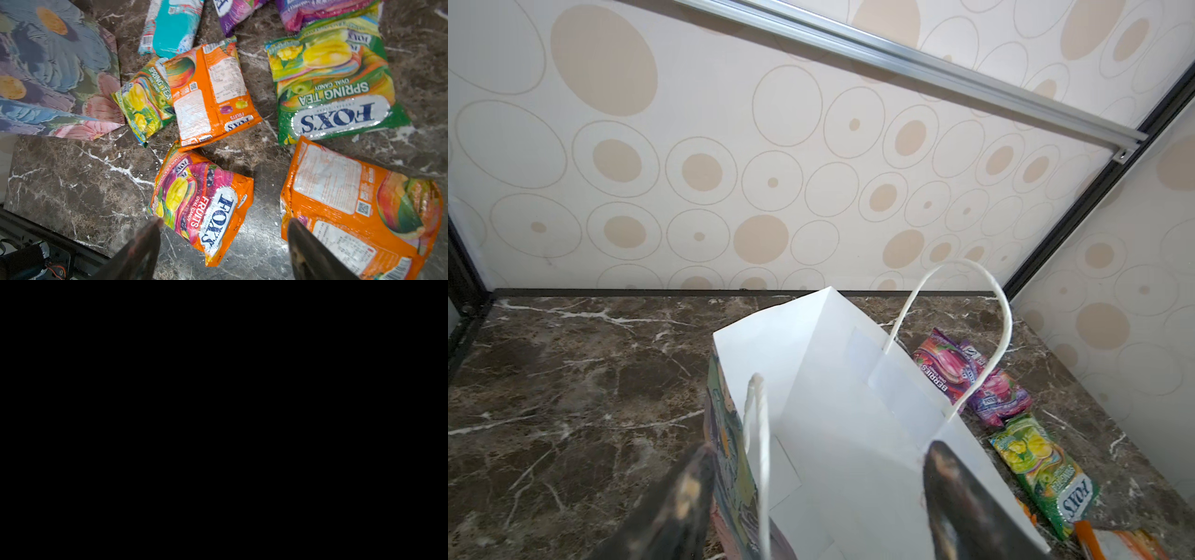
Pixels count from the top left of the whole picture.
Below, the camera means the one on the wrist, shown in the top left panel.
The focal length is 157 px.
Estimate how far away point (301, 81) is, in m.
0.199
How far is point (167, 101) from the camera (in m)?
0.273
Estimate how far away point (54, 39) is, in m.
0.244
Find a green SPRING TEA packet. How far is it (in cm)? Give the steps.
Position in the image: (334, 79)
Edges: (318, 21), (345, 135)
Span in the image = √((345 − 318)² + (135 − 21)²) = 117 px
Real span ≈ 14.6 cm
Depth = focal length × real span ÷ span in the image = 157 × 14.6 ÷ 117 = 19.6 cm
